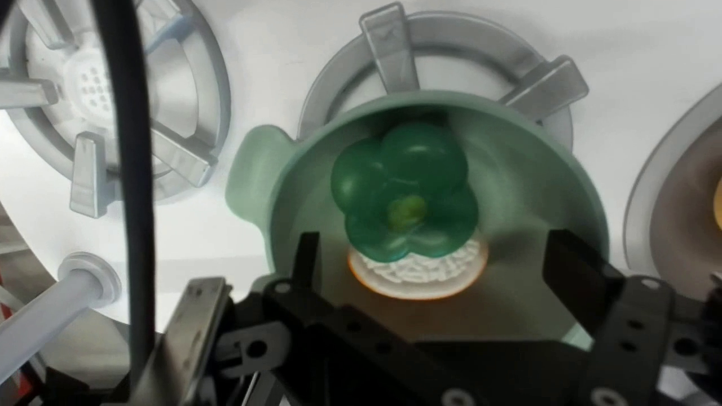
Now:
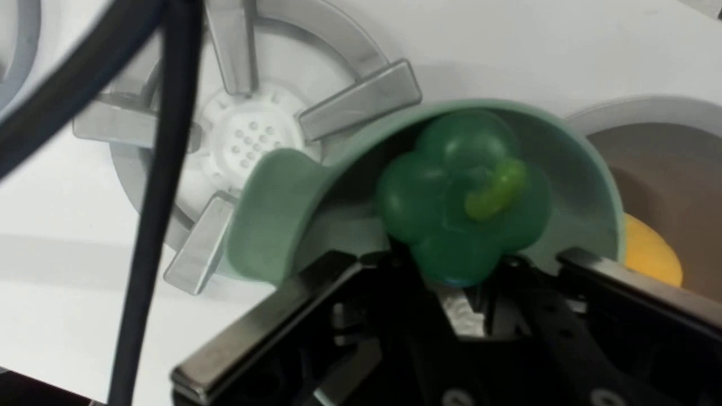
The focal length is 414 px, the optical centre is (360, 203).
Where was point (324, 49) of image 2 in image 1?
[477, 59]
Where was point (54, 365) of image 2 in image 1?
hidden
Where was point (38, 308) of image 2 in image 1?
hidden
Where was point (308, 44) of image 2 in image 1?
[461, 58]
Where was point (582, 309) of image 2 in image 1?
on the gripper
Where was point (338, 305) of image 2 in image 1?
on the gripper
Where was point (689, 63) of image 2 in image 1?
out of view
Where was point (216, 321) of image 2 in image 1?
hidden
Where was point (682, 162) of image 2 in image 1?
out of view
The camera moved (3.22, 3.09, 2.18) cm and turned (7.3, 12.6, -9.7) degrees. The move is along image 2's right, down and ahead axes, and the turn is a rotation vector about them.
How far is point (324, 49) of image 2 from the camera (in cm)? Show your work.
Match in image 1: (477, 59)
Lens distortion: small
Without the rotation = (477, 59) rotated by (-7.3, -12.6, 9.7) degrees = (398, 133)
Disparity in y = 133 - 49 = 84 px
Pixels from centre = 133 - 203 = -70 px
Depth = (focal length * move down - pixels from centre * move ahead) / disparity = (414 * 3.09 - (-70) * 2.18) / 84 = (1279.26 - (-152.6)) / 84 = 1431.86 / 84 = 17.0 cm
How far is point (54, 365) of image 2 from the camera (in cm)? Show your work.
Match in image 1: hidden, so can't triangulate
Estimated depth ≈ 22.6 cm
